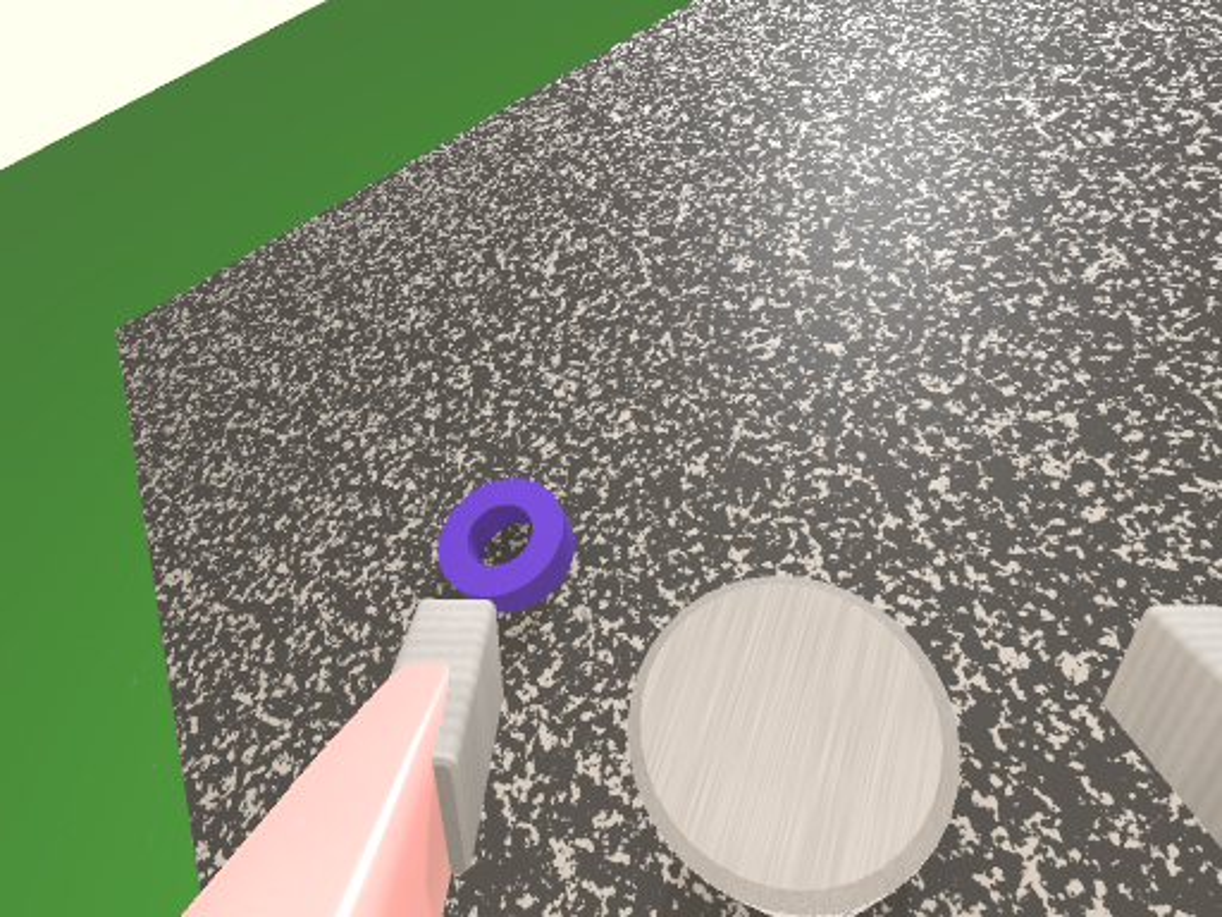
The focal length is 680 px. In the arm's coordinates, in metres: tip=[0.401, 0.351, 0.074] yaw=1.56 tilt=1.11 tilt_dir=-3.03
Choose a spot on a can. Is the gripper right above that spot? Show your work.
Can: at (793, 746)
Spot straight below the gripper: (814, 766)
Error right in the image ~ -0.004 m
Error up in the image ~ 0.004 m
Image right, in the arm's axes = (cos(yaw), sin(yaw)) = (cos(1.56), sin(1.56)) = (0.011, 1.000)
Image up, in the arm's axes = (-sin(yaw), cos(yaw)) = (-1.000, 0.011)
Move = error right * image right + error up * image up = -0.004 * (0.011, 1.000) + 0.004 * (-1.000, 0.011) = (-0.004, -0.004) m
New position = tip + move = (0.401, 0.351) + (-0.004, -0.004) = (0.397, 0.347) m
Distance to move = sqrt((-0.004)**2 + (-0.004)**2) = 0.006 m
Lined up (within 0.02 m)? 0.006 < 0.02, so yes
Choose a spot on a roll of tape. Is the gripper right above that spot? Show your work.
Roll of tape: at (485, 524)
Spot straight below the gripper: (814, 766)
Error right in the image ~ -0.133 m
Error up in the image ~ 0.133 m
Image right, in the arm's axes = (cos(yaw), sin(yaw)) = (cos(1.56), sin(1.56)) = (0.011, 1.000)
Image up, in the arm's axes = (-sin(yaw), cos(yaw)) = (-1.000, 0.011)
Move = error right * image right + error up * image up = -0.133 * (0.011, 1.000) + 0.133 * (-1.000, 0.011) = (-0.134, -0.132) m
New position = tip + move = (0.401, 0.351) + (-0.134, -0.132) = (0.267, 0.219) m
Distance to move = sqrt((-0.134)**2 + (-0.132)**2) = 0.188 m
Lined up (within 0.02 m)? 0.188 >= 0.02, so no
